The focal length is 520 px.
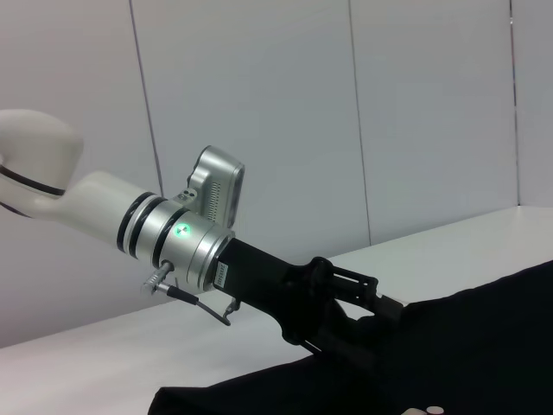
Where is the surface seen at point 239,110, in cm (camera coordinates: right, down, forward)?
(-7.1, -16.8, 88.9)

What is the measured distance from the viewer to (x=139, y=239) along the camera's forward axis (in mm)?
489

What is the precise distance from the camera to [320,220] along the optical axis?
98.4 centimetres

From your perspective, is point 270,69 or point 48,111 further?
point 270,69

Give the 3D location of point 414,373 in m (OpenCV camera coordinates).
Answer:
(0.126, 0.155, 0.499)

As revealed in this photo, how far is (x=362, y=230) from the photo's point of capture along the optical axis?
1.028m

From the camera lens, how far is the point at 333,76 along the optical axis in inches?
37.47

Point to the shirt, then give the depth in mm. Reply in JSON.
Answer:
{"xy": [484, 347], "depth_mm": 538}

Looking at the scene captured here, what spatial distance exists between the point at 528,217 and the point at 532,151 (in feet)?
0.488

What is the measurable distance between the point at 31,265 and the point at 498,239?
782 mm

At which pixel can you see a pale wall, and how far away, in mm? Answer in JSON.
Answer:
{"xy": [346, 113], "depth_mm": 973}

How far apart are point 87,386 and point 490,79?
95.5cm

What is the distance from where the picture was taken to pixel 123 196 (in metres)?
0.500

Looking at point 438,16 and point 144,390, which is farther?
point 438,16

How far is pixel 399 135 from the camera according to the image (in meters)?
1.031

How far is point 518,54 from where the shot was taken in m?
1.104

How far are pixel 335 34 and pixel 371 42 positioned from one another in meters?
0.076

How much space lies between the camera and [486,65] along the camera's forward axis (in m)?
1.092

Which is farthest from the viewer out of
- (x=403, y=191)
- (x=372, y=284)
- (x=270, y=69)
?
(x=403, y=191)
